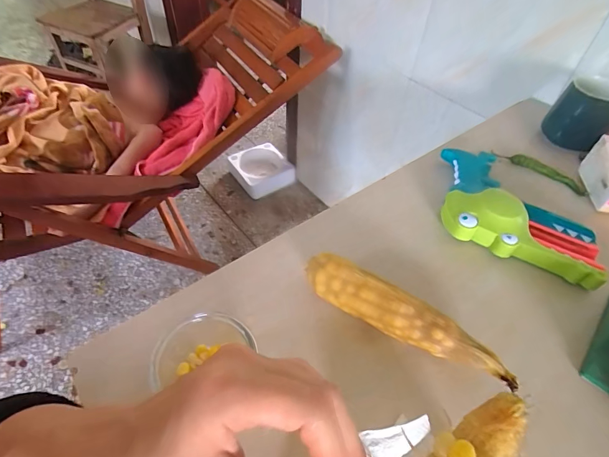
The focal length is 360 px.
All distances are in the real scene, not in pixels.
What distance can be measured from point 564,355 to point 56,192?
0.840 metres

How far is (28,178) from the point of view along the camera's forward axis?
68.9 centimetres

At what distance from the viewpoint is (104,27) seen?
140.6 centimetres

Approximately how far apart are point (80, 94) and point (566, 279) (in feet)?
3.635

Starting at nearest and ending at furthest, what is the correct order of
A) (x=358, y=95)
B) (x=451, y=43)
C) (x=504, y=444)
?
(x=504, y=444), (x=451, y=43), (x=358, y=95)

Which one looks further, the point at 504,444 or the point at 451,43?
the point at 451,43

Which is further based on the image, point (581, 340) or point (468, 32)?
point (468, 32)

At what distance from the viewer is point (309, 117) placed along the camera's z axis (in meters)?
1.273

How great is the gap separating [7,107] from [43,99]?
0.084 m

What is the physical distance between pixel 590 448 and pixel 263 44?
1.033 meters

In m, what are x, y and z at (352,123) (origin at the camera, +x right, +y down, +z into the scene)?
(0.150, -0.325, 1.109)

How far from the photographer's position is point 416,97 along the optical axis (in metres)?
0.863

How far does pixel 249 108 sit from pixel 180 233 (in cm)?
48.1

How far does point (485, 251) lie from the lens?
1.367 feet

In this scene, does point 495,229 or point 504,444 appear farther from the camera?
point 495,229

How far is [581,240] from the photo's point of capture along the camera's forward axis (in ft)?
1.338

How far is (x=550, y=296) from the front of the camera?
0.382 meters

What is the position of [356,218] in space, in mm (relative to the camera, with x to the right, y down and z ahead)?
(63, -13, 437)

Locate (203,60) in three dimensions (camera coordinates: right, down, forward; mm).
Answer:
(-312, -521, 1112)

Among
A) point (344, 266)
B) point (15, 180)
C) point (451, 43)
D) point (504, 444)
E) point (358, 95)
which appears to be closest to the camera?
point (504, 444)

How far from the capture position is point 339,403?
15.9cm

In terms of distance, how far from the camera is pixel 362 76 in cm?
96.1

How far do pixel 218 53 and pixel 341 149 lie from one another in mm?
486
